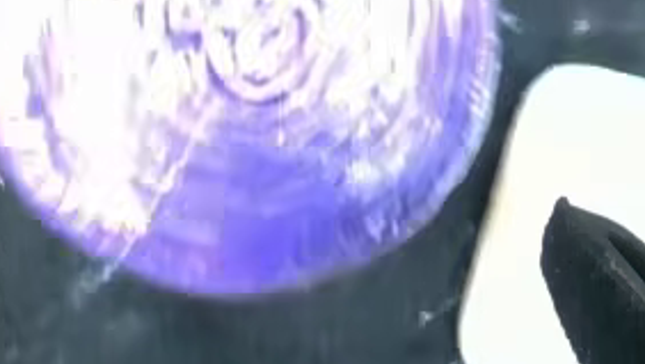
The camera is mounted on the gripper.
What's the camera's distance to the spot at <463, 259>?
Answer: Along the camera's viewing axis, the spot at <463, 259> is 21.5 cm out.
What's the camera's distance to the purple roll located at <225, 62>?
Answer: Along the camera's viewing axis, the purple roll located at <225, 62> is 8.1 cm out.
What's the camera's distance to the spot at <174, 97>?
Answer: Along the camera's viewing axis, the spot at <174, 97> is 8.0 cm out.
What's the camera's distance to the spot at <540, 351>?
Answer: Along the camera's viewing axis, the spot at <540, 351> is 20.1 cm out.
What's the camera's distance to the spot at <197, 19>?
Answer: Along the camera's viewing axis, the spot at <197, 19> is 8.1 cm out.
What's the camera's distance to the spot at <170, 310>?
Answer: Along the camera's viewing axis, the spot at <170, 310> is 19.3 cm out.
